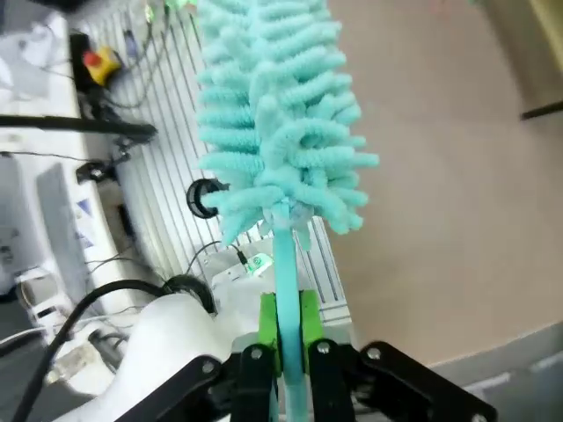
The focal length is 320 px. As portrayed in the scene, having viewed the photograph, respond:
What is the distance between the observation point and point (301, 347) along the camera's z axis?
4.57 inches

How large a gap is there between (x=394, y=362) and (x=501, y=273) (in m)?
0.46

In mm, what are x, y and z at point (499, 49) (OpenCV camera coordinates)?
(348, -267, 359)

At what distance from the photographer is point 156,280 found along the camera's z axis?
74.5 cm

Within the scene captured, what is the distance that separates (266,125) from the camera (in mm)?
114

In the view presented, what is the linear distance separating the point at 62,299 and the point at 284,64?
980mm

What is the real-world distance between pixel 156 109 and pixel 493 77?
0.72 m

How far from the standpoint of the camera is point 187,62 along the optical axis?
0.69 meters

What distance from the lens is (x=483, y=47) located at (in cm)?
37.1

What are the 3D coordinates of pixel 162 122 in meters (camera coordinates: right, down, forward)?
(-0.276, -0.239, 0.723)

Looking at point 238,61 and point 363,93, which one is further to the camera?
point 363,93

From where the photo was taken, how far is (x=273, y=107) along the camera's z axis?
0.11 m

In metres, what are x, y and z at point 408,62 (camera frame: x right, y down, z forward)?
(0.207, -0.247, 0.429)

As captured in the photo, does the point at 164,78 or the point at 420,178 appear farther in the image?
the point at 164,78

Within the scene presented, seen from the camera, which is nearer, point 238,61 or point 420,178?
point 238,61

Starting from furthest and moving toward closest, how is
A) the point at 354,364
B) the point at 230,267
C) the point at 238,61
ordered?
the point at 230,267, the point at 238,61, the point at 354,364

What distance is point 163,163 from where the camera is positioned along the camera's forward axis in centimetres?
72.4

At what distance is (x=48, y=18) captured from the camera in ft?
2.30

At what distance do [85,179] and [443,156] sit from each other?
78.2 centimetres

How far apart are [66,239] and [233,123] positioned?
886 mm

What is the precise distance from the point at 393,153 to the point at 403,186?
54 millimetres

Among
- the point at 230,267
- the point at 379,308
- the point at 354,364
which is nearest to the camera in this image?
the point at 354,364

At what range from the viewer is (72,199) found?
74.5 centimetres
